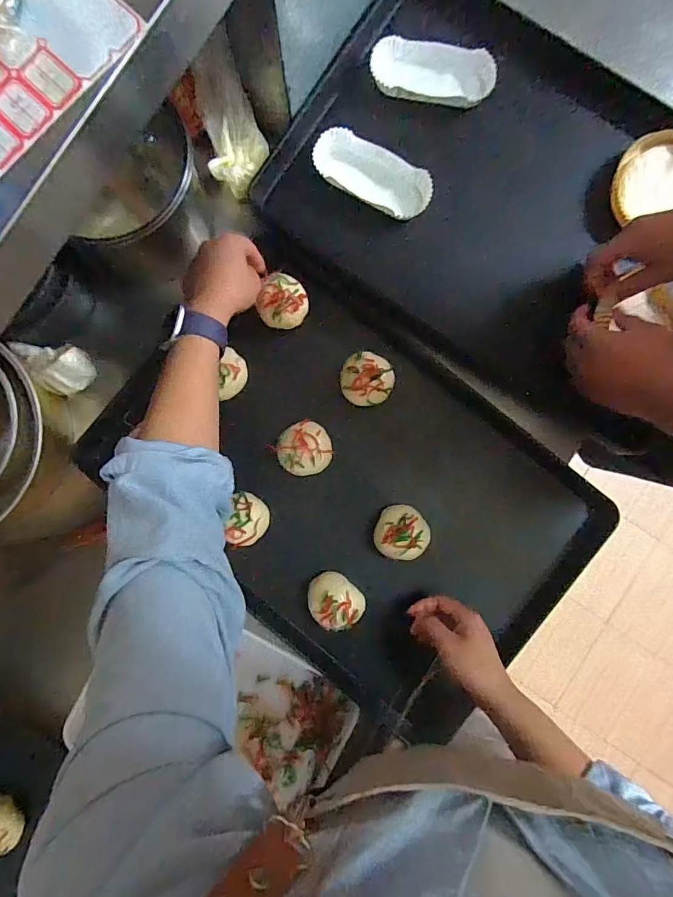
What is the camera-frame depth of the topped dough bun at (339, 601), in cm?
53.9
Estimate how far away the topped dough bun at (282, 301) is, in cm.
55.1
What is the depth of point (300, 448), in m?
0.531
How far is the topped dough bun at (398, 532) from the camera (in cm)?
53.1
